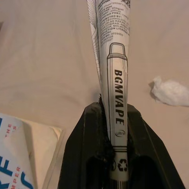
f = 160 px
The image puts the crumpled white tissue seen at (173, 92) at a depth of 26 cm.
The z-distance from the camera to the long white packet seen at (116, 59) is 7 cm.
In camera coordinates, pixel (70, 48) has a depth of 38 cm.
From where the picture was taken, pixel (68, 67) is about 36 cm away.
The depth of pixel (147, 137) is 6 cm.
distance from the crumpled white tissue seen at (173, 92) to pixel (70, 48) is roughly 24 cm
The distance between the camera and pixel (83, 94) comes out to 32 cm.
